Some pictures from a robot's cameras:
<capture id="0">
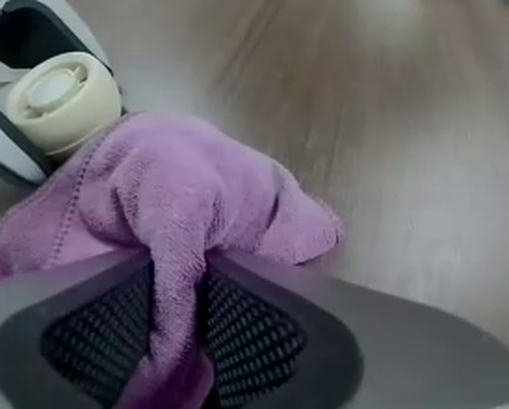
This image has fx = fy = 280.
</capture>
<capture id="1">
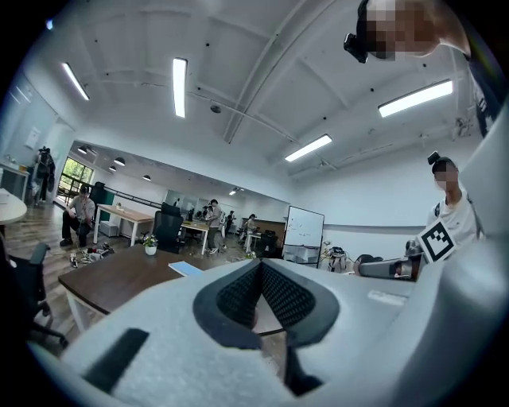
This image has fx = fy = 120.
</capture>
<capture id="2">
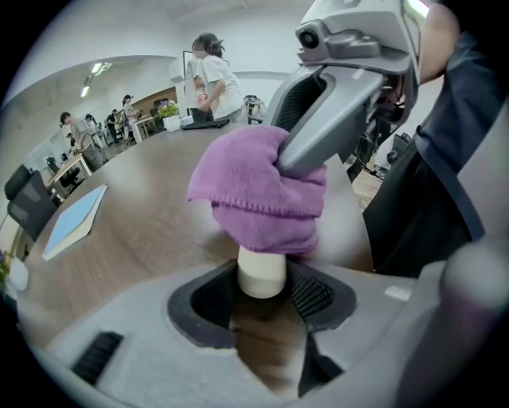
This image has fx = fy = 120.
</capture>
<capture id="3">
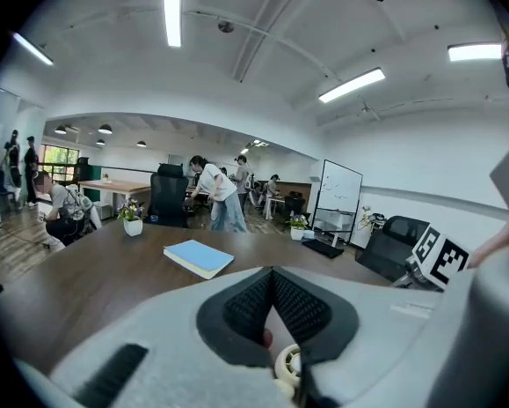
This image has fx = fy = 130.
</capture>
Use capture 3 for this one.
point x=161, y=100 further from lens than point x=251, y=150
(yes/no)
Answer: No.
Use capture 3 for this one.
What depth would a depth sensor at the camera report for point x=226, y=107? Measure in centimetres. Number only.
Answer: 252.3
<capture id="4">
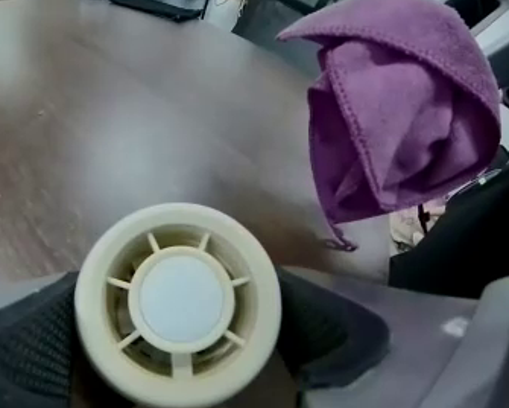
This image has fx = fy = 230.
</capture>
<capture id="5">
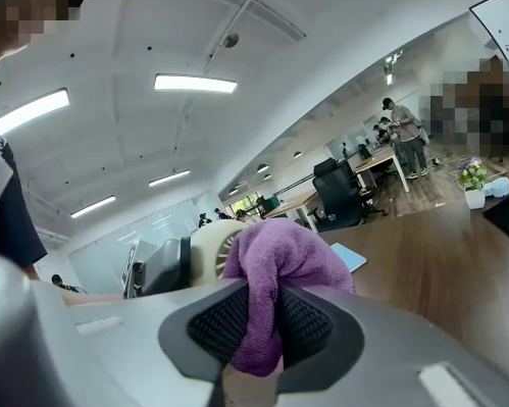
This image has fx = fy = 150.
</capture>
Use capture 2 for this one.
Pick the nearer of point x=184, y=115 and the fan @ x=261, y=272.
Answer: fan @ x=261, y=272
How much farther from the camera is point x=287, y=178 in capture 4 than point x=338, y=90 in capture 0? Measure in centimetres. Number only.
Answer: 3.5
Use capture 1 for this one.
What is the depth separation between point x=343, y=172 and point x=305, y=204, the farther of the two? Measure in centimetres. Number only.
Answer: 98.8
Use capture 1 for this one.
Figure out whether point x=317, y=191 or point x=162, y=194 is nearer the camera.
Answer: point x=317, y=191
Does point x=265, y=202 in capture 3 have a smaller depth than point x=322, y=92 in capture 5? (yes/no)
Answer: No.
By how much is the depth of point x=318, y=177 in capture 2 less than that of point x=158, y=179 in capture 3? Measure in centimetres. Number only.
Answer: 148.9
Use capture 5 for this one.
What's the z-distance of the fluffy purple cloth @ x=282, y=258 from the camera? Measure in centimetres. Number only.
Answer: 9.9
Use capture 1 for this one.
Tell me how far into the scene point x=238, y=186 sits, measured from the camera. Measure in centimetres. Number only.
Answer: 351.9
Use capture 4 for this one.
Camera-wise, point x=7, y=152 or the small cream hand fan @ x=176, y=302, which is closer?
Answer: small cream hand fan @ x=176, y=302
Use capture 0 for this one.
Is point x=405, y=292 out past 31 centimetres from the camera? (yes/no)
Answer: No.
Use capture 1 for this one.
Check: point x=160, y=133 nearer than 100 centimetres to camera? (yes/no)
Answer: No.
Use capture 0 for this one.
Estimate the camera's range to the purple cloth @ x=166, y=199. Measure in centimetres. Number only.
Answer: 10.4
